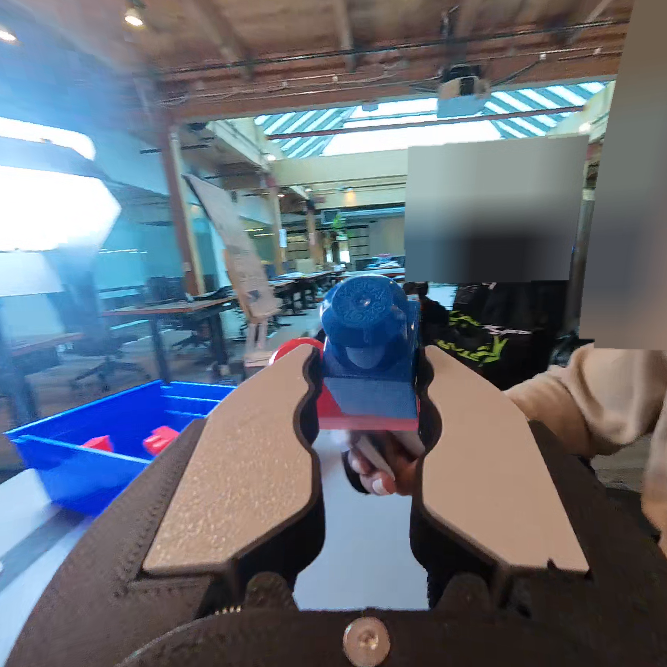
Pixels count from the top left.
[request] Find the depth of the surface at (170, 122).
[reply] 540.1 centimeters
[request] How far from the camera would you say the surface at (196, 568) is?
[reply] 6.1 centimeters
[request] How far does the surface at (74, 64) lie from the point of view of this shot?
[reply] 474.1 centimeters
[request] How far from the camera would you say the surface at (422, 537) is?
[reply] 6.8 centimeters
